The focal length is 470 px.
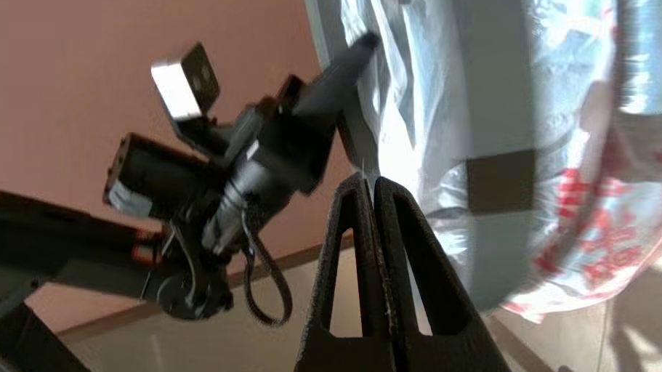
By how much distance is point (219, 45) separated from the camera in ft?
1.930

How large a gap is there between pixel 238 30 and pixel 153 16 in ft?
0.326

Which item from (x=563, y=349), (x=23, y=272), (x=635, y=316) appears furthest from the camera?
(x=563, y=349)

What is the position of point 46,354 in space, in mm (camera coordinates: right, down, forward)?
(-243, 144, 387)

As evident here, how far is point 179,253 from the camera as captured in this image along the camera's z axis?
349mm

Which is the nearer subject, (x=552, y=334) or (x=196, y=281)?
(x=196, y=281)

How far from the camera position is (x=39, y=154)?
1.830 feet

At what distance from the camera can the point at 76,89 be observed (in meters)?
0.549

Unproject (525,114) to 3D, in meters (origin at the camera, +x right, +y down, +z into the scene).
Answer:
(0.057, -0.021, 0.136)

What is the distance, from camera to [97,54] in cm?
54.6

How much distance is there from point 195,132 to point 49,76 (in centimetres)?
34.0

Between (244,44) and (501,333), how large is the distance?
2.136 feet

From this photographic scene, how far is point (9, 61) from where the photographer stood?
0.519 m

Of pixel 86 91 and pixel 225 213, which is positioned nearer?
pixel 225 213

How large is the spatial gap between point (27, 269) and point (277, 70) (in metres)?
0.401

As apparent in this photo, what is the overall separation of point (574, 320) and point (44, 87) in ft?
2.377

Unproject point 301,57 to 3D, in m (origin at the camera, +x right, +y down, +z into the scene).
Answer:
(-0.040, -0.170, 0.628)

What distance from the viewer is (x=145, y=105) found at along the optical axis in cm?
58.0

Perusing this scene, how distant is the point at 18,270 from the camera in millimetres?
307

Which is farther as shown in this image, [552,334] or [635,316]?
[552,334]

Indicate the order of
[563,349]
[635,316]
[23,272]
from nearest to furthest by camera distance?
1. [23,272]
2. [635,316]
3. [563,349]

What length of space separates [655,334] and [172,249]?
0.465 meters

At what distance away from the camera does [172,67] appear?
274mm
